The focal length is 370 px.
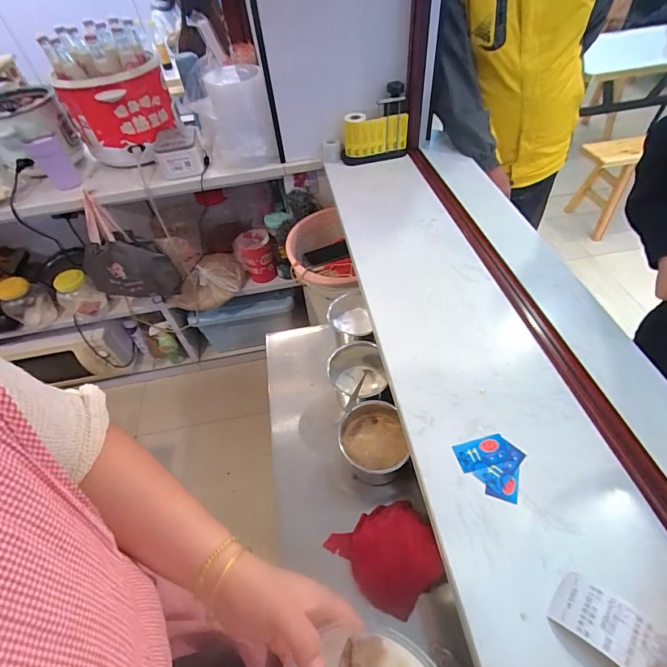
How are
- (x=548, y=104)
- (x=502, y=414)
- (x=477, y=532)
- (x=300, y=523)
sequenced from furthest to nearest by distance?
(x=548, y=104), (x=300, y=523), (x=502, y=414), (x=477, y=532)

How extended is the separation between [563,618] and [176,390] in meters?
1.473

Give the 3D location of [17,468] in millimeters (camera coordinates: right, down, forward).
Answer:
(-155, 66, 183)

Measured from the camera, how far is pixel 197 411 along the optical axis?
151.2 centimetres

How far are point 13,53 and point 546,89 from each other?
97.04 inches

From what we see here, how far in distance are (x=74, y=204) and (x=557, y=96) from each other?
1.189m

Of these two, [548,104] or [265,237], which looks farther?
[265,237]

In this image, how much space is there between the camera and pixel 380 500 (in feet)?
1.868

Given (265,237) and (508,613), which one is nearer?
(508,613)

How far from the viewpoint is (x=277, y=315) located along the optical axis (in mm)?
1443

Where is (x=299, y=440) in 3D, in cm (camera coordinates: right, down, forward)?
(-6.1, 19.2, 66.6)

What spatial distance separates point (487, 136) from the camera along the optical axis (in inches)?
34.75

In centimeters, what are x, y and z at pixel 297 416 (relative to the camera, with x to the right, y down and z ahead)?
(-6.8, 15.4, 69.2)

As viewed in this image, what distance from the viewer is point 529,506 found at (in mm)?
444

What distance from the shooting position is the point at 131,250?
1.010m

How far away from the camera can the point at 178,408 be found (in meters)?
1.509

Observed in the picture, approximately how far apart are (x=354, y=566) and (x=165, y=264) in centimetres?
90.3

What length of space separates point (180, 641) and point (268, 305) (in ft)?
3.700

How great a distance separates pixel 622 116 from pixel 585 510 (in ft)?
6.785

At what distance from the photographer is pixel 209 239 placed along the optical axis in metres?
1.318

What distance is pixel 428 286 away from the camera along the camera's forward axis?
2.212ft

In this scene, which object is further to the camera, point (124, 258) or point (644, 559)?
point (124, 258)

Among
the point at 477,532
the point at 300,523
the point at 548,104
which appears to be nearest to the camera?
the point at 477,532
